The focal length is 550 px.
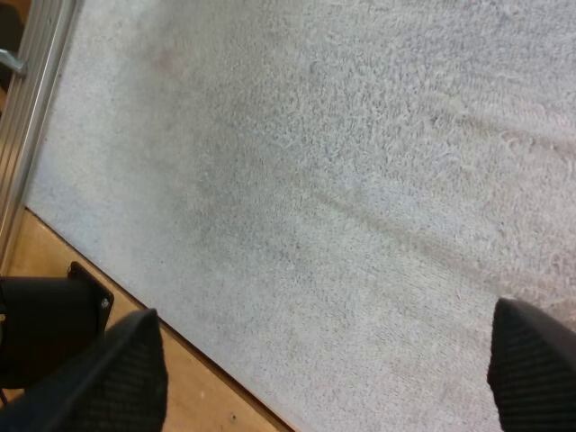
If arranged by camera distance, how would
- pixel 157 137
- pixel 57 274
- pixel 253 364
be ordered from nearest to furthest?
pixel 253 364 < pixel 157 137 < pixel 57 274

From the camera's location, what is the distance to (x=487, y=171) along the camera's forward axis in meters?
0.288

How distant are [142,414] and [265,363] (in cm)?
28.6

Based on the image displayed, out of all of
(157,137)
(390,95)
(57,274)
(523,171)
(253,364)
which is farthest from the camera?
(57,274)

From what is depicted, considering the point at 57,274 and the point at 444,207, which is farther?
the point at 57,274

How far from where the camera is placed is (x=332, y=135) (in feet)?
1.161

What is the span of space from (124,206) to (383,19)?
0.285 m

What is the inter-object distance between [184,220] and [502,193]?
9.93 inches

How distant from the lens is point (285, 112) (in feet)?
1.250

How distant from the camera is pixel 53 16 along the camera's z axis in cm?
58.8

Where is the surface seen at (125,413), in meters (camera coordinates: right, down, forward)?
(-0.028, 0.031, 0.091)

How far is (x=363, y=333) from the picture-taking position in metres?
0.329

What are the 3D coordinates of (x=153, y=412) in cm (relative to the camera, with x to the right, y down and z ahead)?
(-2.6, 3.5, 10.2)

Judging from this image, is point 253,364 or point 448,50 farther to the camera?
point 253,364

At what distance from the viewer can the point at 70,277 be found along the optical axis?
0.547 meters

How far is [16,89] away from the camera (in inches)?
24.68

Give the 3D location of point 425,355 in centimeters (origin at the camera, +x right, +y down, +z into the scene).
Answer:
(7.2, 7.3, 30.3)

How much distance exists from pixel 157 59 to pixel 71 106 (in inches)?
5.71

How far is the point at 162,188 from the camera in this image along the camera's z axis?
46.3 cm

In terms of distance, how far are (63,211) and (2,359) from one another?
0.180 m

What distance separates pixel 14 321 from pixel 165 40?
0.264 m

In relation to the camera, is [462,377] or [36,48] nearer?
[462,377]

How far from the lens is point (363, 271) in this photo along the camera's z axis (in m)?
0.332
